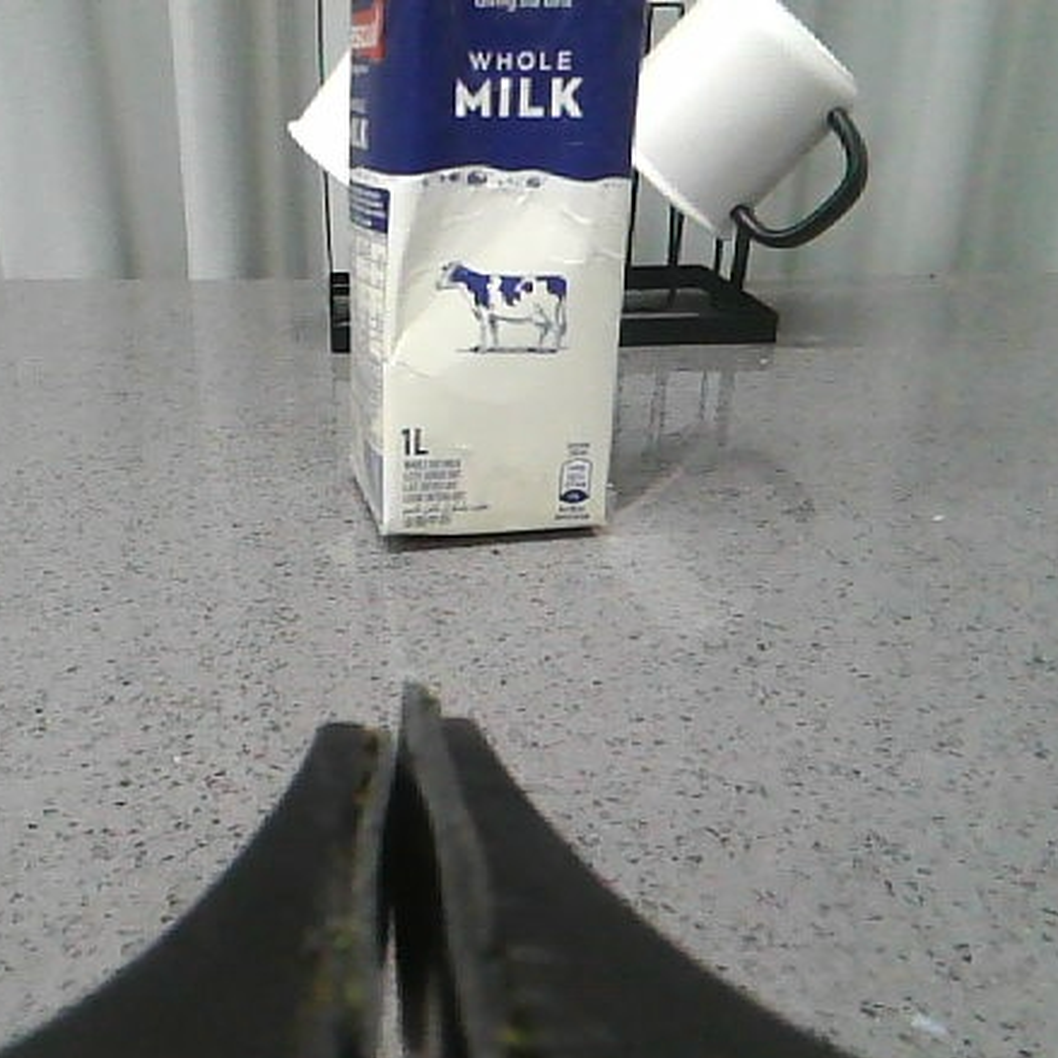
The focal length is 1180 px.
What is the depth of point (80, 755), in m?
0.268
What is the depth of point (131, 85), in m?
0.725
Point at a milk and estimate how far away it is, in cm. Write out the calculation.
Pixel: (490, 194)
Edges: (353, 267), (622, 267)
Span in the image = 622 - 353 = 269 px
Real span: about 7.9 cm
Depth = focal length * real span / span in the image = 1180 * 7.9 / 269 = 34.7 cm
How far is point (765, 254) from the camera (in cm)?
76.0
